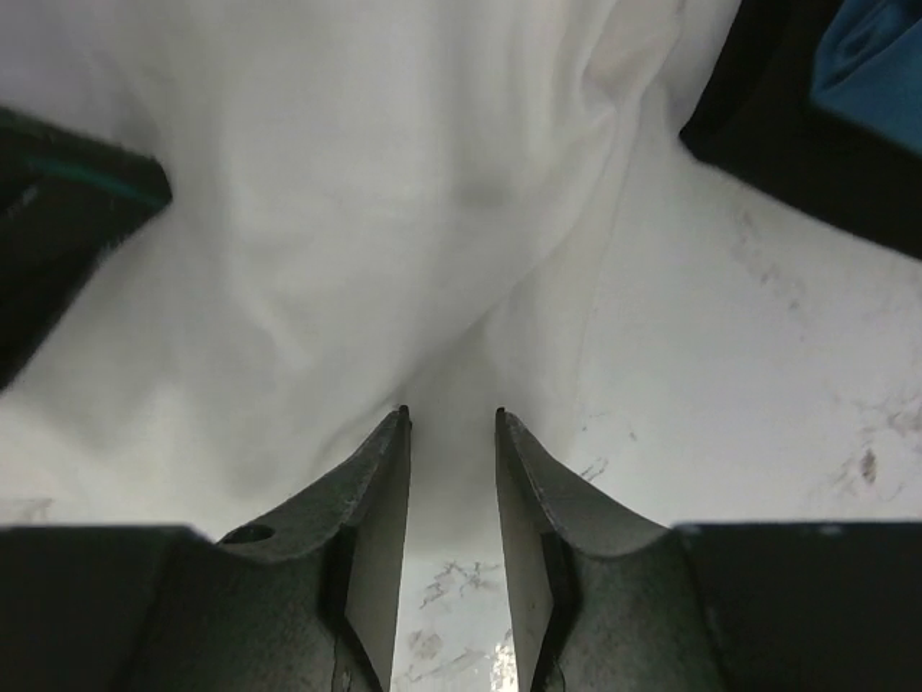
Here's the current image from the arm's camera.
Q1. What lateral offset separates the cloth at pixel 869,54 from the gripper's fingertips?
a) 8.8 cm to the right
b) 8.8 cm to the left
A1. a

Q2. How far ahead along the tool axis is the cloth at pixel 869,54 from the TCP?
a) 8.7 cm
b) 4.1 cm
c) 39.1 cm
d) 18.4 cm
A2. b

